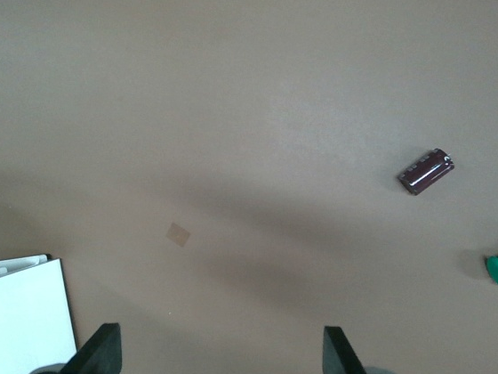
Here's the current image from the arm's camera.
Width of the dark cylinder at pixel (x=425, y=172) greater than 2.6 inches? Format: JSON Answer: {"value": false}
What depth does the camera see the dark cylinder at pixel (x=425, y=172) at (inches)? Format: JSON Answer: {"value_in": 15.0}
